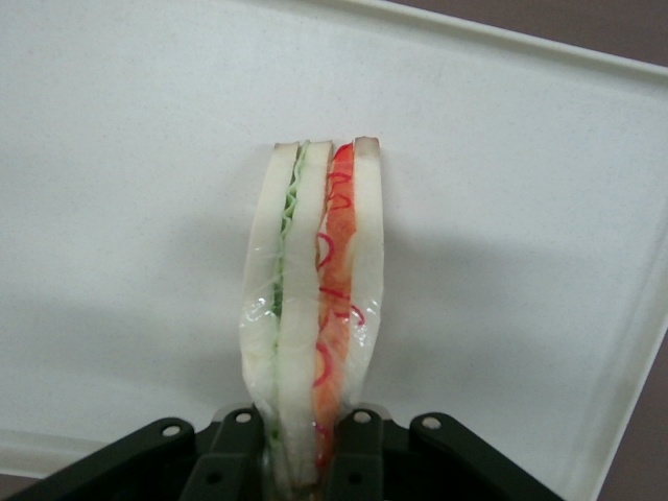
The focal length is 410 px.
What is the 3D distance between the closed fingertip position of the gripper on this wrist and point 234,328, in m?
0.068

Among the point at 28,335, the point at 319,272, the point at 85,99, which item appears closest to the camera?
the point at 319,272

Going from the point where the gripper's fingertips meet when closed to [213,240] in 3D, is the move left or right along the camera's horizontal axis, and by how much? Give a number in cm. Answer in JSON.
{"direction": "left", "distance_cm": 5.0}

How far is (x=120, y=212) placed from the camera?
19.9 centimetres

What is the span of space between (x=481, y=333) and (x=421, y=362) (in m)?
0.036

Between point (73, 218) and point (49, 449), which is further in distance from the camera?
point (49, 449)

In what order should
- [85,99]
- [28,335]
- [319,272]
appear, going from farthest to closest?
[28,335]
[85,99]
[319,272]

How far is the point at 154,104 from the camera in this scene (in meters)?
0.188

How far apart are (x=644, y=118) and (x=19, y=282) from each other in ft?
1.057

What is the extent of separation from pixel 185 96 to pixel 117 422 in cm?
18.0

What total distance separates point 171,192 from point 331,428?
14.1 centimetres

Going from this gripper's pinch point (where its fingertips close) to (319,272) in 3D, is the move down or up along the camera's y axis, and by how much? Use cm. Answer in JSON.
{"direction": "up", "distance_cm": 4.7}

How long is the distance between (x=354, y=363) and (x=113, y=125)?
6.24 inches

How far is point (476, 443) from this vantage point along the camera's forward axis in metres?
0.104

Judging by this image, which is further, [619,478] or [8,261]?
[619,478]

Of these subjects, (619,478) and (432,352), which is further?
(619,478)

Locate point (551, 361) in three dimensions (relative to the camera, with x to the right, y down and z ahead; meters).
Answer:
(0.120, 0.059, 0.224)

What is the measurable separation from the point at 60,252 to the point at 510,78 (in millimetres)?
237

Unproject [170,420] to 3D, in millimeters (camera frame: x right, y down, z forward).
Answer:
(-47, 46, 113)

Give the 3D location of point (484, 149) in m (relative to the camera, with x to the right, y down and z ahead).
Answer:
(0.072, -0.052, 0.197)

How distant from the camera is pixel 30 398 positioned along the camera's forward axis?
22.0cm

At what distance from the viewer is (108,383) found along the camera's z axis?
22.0 cm

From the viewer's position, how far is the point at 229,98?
18.9 cm

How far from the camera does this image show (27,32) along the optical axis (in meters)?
0.180

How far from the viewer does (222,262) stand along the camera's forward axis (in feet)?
0.678

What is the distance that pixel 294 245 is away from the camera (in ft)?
0.476

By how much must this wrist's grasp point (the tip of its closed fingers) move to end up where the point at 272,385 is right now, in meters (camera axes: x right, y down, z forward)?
(-0.008, -0.011, -0.035)
